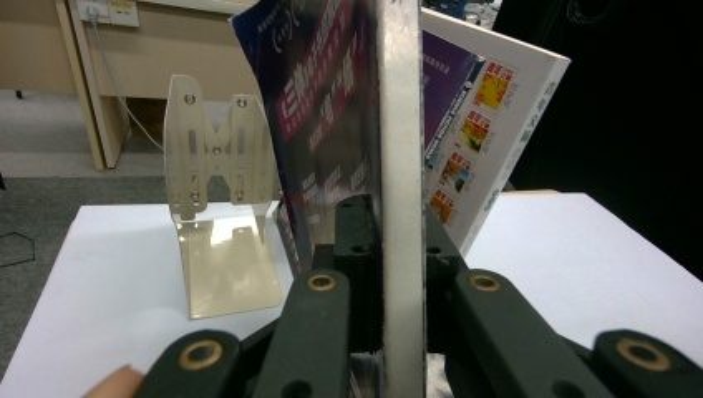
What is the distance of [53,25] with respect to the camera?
3.909 feet

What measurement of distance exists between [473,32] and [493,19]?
1888 mm

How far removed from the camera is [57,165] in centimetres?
149.9

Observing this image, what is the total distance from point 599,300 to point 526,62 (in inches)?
13.99

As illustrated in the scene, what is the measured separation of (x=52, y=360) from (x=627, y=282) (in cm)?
63.6

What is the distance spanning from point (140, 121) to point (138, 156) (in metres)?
0.19

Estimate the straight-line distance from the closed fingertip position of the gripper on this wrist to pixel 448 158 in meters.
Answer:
0.20

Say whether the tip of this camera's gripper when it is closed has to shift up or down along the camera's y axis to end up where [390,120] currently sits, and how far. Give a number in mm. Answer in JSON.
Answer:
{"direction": "up", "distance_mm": 23}

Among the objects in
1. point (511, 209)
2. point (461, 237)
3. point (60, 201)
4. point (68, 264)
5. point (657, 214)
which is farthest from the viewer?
point (60, 201)

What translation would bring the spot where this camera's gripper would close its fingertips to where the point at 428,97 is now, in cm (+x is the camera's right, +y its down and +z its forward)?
(4.0, -7.3, 11.7)

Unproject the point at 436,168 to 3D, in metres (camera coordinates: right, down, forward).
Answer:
(0.074, -0.027, 0.310)

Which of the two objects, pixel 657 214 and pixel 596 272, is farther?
pixel 657 214

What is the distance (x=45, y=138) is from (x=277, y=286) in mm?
1873

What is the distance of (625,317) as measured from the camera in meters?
0.43

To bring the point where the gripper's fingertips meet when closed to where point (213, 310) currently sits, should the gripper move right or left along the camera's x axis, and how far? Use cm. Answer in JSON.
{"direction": "left", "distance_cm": 13.6}

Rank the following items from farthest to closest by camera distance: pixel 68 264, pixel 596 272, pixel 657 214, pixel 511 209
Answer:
pixel 657 214 → pixel 511 209 → pixel 596 272 → pixel 68 264

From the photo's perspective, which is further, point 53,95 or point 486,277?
point 53,95

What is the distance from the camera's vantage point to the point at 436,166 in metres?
0.31

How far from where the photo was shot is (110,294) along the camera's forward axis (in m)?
0.32

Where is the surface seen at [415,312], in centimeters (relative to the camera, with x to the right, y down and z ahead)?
(1.2, 2.2, 6.9)

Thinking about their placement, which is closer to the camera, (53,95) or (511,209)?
(511,209)

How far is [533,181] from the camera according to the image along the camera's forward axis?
1.53m

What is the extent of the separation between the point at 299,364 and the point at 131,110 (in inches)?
77.98

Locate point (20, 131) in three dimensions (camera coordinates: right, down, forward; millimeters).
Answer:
(-1524, -313, 1648)

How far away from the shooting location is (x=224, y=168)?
1.298 feet

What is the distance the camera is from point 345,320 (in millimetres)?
61

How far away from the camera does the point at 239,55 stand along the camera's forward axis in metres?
1.44
